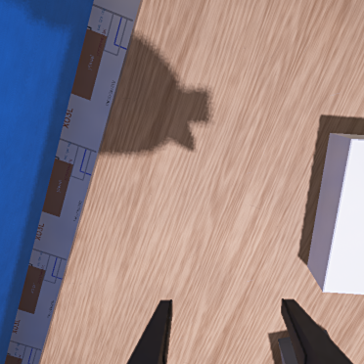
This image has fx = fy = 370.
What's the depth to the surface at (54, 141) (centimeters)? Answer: 108 centimeters.
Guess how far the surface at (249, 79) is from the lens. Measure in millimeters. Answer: Roughly 256 millimeters.
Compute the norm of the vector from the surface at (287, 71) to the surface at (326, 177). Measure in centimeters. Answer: Best guess: 8 centimeters.
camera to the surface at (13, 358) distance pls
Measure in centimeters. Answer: That's 130 centimeters.
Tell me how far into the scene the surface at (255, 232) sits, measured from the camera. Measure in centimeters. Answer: It's 28 centimeters away.
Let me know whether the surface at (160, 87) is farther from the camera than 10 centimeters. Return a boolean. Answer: True
